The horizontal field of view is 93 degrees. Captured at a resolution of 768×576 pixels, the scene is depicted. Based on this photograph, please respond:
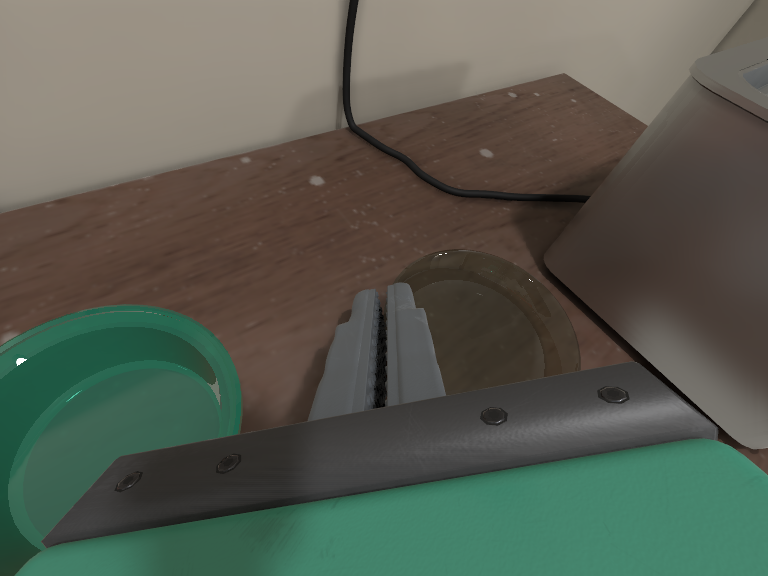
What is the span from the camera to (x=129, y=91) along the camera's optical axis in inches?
8.69

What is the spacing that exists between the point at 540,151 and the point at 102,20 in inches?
13.40

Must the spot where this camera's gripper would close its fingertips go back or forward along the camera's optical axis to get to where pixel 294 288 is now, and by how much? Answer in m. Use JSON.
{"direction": "forward", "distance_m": 0.031}

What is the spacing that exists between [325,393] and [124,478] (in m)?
0.05

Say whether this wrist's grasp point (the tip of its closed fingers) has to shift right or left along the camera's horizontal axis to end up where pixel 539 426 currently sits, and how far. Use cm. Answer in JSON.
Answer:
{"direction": "right", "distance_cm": 2.4}

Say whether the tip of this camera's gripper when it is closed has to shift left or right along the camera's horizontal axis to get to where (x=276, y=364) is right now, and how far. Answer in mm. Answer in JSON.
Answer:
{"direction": "left", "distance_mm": 57}

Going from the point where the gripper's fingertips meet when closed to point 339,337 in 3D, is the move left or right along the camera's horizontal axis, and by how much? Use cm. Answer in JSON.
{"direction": "left", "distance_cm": 1.8}

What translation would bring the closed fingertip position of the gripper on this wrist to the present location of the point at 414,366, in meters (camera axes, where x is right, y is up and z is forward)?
(0.007, -0.012, -0.080)

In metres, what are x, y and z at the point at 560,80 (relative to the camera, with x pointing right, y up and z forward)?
(0.223, 0.262, 0.459)

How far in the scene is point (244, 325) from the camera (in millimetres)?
197

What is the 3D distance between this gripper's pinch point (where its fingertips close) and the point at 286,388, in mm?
64

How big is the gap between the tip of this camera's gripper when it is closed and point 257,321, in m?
0.07

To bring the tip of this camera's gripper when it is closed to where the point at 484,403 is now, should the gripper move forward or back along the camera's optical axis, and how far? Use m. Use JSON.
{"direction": "back", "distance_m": 0.117}

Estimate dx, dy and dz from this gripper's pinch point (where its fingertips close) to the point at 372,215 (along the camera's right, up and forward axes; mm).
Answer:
(-10, 63, 77)

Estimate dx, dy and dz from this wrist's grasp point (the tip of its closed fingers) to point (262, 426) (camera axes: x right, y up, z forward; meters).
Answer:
(-0.058, -0.054, -0.016)

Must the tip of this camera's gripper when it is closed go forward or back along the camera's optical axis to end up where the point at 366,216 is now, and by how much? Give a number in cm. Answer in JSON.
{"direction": "forward", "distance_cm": 7.5}

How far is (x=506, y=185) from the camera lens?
1.022ft

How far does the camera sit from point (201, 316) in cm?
19.6

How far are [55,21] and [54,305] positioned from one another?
0.464 feet

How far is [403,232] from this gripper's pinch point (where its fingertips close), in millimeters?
89
